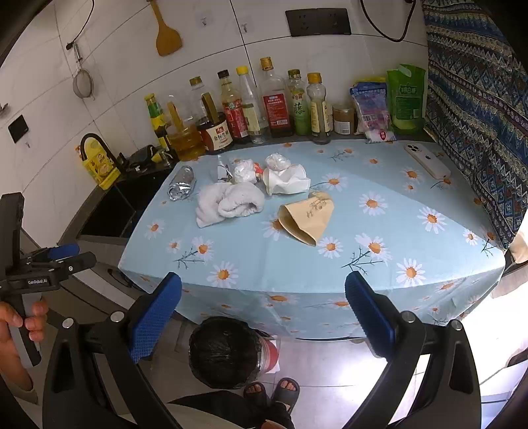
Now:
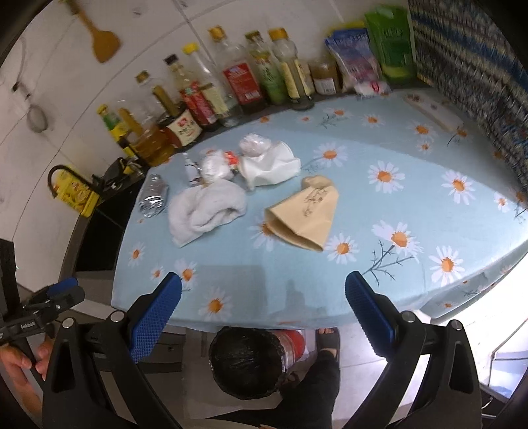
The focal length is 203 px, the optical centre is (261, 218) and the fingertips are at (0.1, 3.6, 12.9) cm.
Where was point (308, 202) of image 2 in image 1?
[312, 207]
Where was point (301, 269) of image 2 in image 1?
[297, 257]
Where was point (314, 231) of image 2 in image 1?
[312, 230]
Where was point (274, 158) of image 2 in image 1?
[291, 174]
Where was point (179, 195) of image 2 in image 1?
[210, 185]
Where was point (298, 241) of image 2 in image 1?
[299, 235]
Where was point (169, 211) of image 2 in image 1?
[200, 195]
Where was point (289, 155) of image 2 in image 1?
[303, 175]
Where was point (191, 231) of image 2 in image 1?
[217, 215]
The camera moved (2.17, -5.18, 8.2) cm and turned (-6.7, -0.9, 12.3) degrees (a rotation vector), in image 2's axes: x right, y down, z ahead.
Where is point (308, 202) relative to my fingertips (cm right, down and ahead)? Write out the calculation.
Match in image 1: (312, 207)
Lens distortion: small
With the camera's turn undone = (312, 207) rotated by (6.7, 0.9, -12.3) degrees = (310, 172)
Shift in y = 172 − 202 = -30 px
Pixels from centre = 172 − 218 = -46 px
Depth = (focal length × move down − pixels from centre × move ahead) ÷ shift = (203 × (-5.18) − (-46) × 8.2) ÷ (-30) = (-1051.54 − (-377.2)) ÷ (-30) = -674.34 ÷ (-30) = 22.5 cm
Right of the camera = (x − centre x) × depth ÷ focal length = (308 − 261) × 22.5 ÷ 203 = 5.2 cm
Down from the camera = (y − centre y) × depth ÷ focal length = (202 − 218) × 22.5 ÷ 203 = -1.8 cm
From the fingertips = (right, down, depth) − fingertips = (5.2, -1.8, 22.5) − (0.1, 3.6, 12.9) = (5.1, -5.4, 9.6) cm
Would closing now pinch that exact spot? no
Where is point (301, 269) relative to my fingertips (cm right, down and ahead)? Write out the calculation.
Match in image 1: (297, 257)
Lens distortion: small
With the camera's turn undone = (297, 257) rotated by (6.7, 0.9, -12.3) degrees = (305, 224)
Shift in y = 224 − 269 = -45 px
Pixels from centre = 224 − 218 = 6 px
Depth = (focal length × move down − pixels from centre × move ahead) ÷ shift = (203 × (-5.18) − 6 × 8.2) ÷ (-45) = (-1051.54 − 49.2) ÷ (-45) = -1100.74 ÷ (-45) = 24.5 cm
Right of the camera ≈ 4.9 cm
Down from the camera ≈ 6.3 cm
From the fingertips = (right, down, depth) − fingertips = (4.9, 6.3, 24.5) − (0.1, 3.6, 12.9) = (4.8, 2.7, 11.6) cm
Would closing now pinch that exact spot? no
